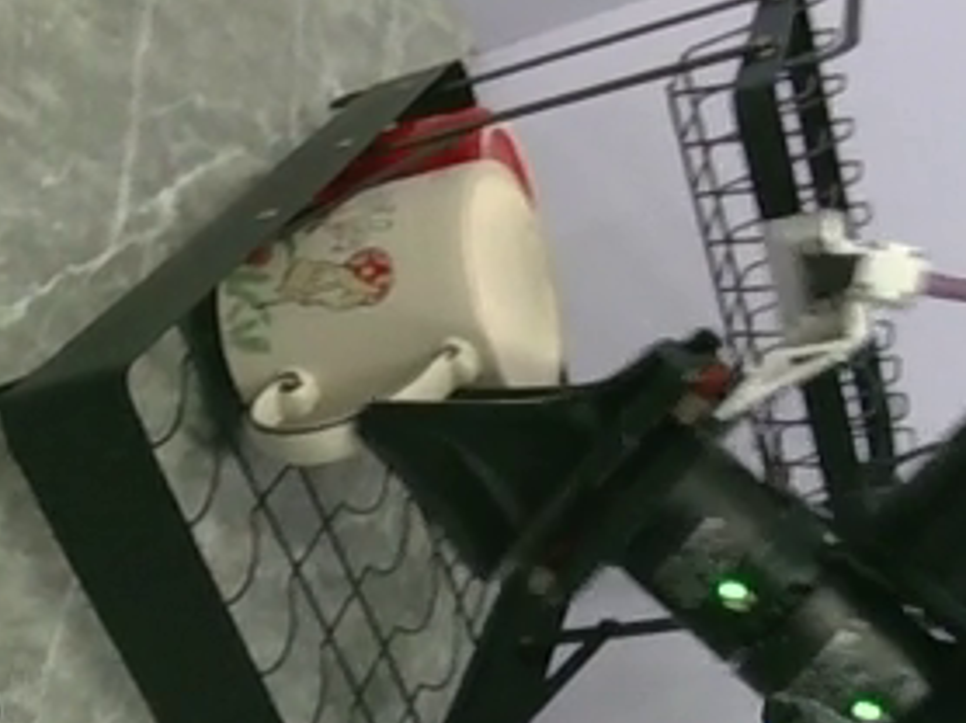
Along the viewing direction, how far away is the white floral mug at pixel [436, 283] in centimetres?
Approximately 50.9 centimeters.

